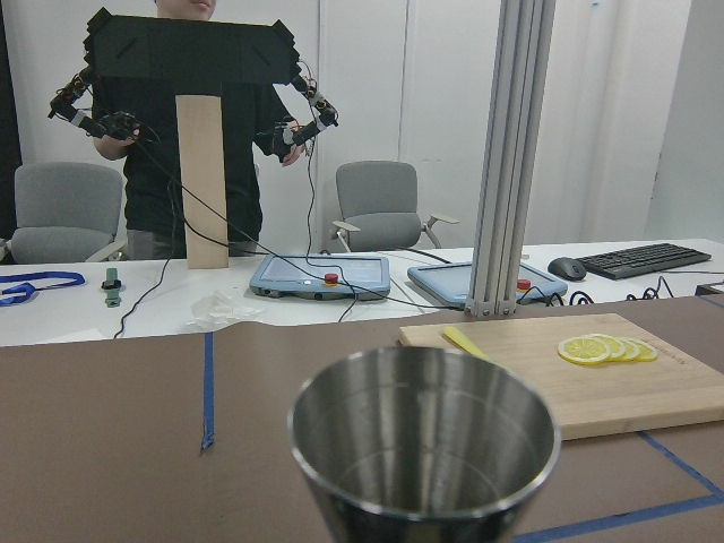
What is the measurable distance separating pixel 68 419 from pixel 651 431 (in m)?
0.556

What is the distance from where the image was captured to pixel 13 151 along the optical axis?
2059 millimetres

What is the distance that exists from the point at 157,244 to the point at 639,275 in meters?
1.290

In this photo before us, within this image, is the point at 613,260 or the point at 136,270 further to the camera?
the point at 613,260

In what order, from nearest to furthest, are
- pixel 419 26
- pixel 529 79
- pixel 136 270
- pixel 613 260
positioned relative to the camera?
1. pixel 529 79
2. pixel 136 270
3. pixel 613 260
4. pixel 419 26

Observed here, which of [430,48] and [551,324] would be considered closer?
[551,324]

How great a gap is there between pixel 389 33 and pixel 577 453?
2362 mm

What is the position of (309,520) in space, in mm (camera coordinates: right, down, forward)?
(-39, 181, 385)

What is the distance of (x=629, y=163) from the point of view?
2.432 metres

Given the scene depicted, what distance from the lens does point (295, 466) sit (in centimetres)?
44.2

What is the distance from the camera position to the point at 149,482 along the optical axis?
0.418m

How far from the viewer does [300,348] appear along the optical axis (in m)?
0.648

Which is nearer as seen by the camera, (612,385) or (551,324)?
(612,385)

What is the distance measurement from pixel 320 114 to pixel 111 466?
971 millimetres

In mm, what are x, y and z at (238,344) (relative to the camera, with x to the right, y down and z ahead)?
(-155, 87, 654)

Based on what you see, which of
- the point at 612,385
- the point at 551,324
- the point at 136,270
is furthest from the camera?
the point at 136,270

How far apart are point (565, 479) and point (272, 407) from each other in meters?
0.276

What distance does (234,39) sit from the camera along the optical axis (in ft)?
3.681

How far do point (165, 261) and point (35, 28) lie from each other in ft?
5.051

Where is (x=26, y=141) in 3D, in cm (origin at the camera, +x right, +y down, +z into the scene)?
(-143.9, -56.8, 224.4)

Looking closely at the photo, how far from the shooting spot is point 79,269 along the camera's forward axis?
3.987 ft

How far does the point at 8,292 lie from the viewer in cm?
105.3

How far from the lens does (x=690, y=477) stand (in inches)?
17.54
